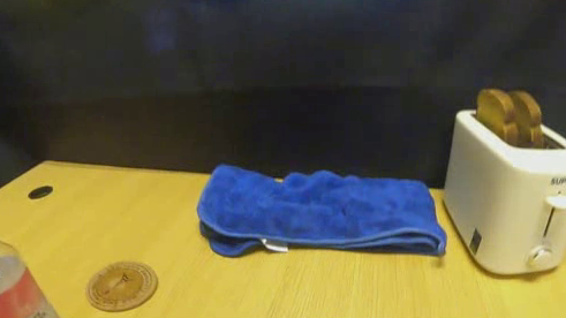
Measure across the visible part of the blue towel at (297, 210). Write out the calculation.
Real span ≈ 32.9 cm
Endpoints: (197, 210), (435, 210)
Span in the image = 435 − 197 = 238 px
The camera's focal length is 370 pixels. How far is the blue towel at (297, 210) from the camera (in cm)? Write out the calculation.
Distance from the camera = focal length × real span ÷ span in the image = 370 × 32.9 ÷ 238 = 51.1 cm
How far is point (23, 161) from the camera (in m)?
0.712
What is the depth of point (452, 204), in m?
0.515
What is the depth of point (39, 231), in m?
0.477
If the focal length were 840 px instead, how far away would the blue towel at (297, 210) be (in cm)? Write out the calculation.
Distance from the camera = focal length × real span ÷ span in the image = 840 × 32.9 ÷ 238 = 116.1 cm
